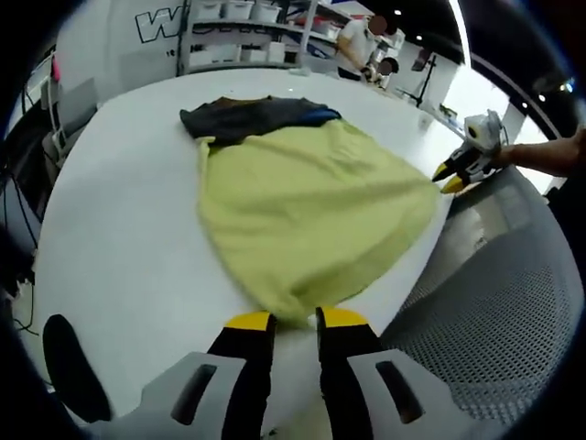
Looking at the point at 395,251 and the point at 158,82, the one further back is the point at 158,82.
Along the camera's viewing axis, the point at 179,323 is 4.1 in out.
The camera is separated from the point at 204,182 by 7.2 in.
The point at 194,133 appears at a camera distance of 9.4 in.
